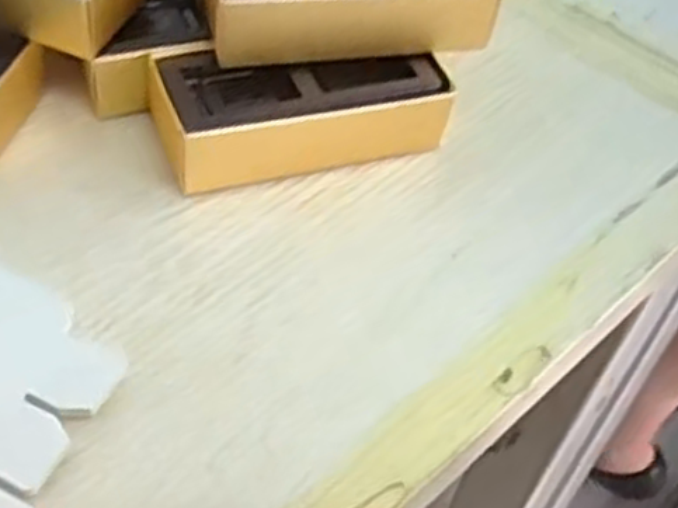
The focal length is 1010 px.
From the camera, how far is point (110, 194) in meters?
0.397

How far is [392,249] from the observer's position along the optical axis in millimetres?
397

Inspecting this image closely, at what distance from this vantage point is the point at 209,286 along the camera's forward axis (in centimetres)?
37.4

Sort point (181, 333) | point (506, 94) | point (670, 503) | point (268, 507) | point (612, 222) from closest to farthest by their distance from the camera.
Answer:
point (268, 507) < point (181, 333) < point (612, 222) < point (506, 94) < point (670, 503)

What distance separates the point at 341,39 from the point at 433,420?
160mm

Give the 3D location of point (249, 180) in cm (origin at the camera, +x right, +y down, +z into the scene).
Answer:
(-3.7, -3.0, 41.2)

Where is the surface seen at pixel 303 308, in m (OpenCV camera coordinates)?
(-0.013, 0.020, 0.374)

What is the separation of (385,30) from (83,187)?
137 millimetres

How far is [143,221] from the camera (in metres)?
0.390

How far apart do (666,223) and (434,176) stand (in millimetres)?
94

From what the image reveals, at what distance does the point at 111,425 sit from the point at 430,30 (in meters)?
0.207

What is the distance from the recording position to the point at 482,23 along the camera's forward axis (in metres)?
0.420

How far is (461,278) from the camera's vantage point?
0.393 m

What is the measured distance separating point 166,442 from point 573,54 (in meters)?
0.284

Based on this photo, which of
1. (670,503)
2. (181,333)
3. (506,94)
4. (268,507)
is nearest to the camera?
(268,507)

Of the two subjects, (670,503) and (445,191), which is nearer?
(445,191)

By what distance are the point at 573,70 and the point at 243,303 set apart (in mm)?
210

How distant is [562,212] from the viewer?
1.382 ft

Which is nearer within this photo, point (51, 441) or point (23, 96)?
point (51, 441)

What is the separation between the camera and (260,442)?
0.333 metres

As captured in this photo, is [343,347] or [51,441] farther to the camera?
[343,347]

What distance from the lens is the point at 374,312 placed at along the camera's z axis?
1.238ft

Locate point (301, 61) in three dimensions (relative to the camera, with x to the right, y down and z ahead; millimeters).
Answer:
(-16, -77, 409)
